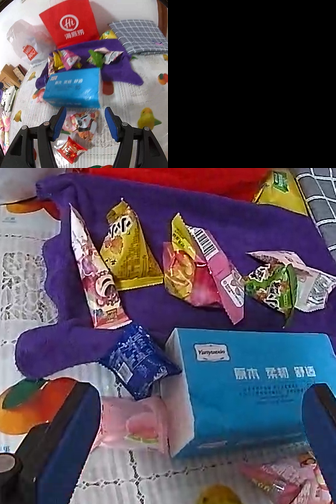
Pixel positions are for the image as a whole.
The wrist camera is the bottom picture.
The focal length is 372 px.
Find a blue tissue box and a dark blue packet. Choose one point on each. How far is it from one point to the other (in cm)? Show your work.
Blue tissue box: pixel (250, 394), depth ~ 26.4 cm
Dark blue packet: pixel (136, 358), depth ~ 26.6 cm
Difference in the image plane ~ 8.8 cm
Depth difference = 26.6 - 26.4 = 0.2 cm
Straight-line distance = sqrt(difference in the image plane**2 + depth difference**2) = sqrt(8.8**2 + 0.2**2) = 8.8 cm
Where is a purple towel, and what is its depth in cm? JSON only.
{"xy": [268, 231], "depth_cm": 49.0}
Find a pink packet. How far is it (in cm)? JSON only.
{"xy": [130, 424], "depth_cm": 25.2}
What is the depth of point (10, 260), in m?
0.322
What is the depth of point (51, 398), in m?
0.263
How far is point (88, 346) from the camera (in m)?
0.276
